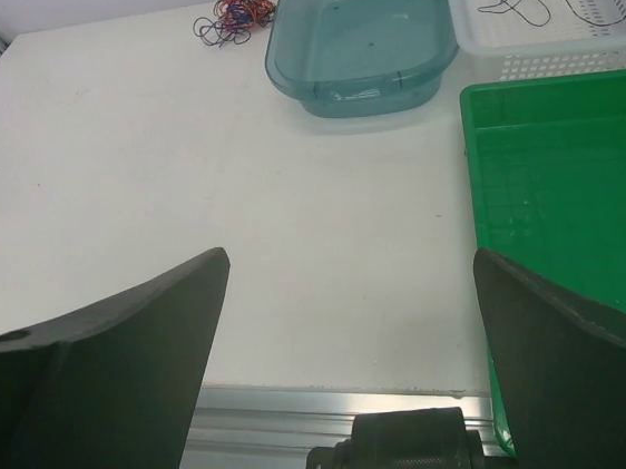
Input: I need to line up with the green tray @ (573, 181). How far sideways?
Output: To line the gripper up with the green tray @ (573, 181), it needs to move 9.8 in to the right.
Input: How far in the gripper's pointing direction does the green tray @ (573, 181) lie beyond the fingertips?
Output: To be level with the green tray @ (573, 181), the gripper must still advance 9.8 in.
